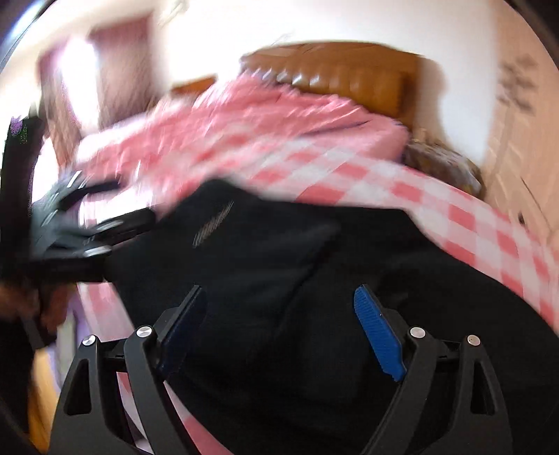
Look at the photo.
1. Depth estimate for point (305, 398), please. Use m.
0.131 meters
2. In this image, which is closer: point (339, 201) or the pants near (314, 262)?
the pants near (314, 262)
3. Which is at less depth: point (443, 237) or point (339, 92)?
point (443, 237)
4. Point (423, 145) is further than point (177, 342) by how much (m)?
1.074 meters
